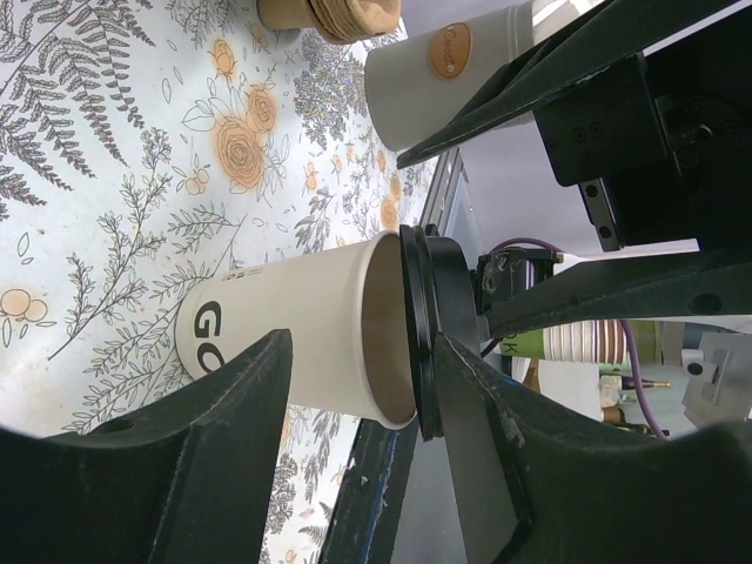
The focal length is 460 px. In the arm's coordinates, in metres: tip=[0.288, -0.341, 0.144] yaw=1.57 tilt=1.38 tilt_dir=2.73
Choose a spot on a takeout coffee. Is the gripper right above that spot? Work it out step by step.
Takeout coffee: at (311, 311)
Spot straight below the gripper: (115, 355)
Offset right in the image ≈ 0.013 m
Offset up in the image ≈ 0.015 m
Image right, in the arm's axes = (cos(yaw), sin(yaw)) = (cos(1.57), sin(1.57)) = (0.001, 1.000)
Image up, in the arm's axes = (-sin(yaw), cos(yaw)) = (-1.000, 0.001)
Move = offset right × image right + offset up × image up = 0.013 × (0.001, 1.000) + 0.015 × (-1.000, 0.001) = (-0.015, 0.013) m
Goal = tip + move = (0.288, -0.341) + (-0.015, 0.013) = (0.273, -0.328) m
Length of the move = √((-0.015)² + 0.013²) = 0.01985 m
Lined up (within 0.02 m)? 0.01985 < 0.02, so yes
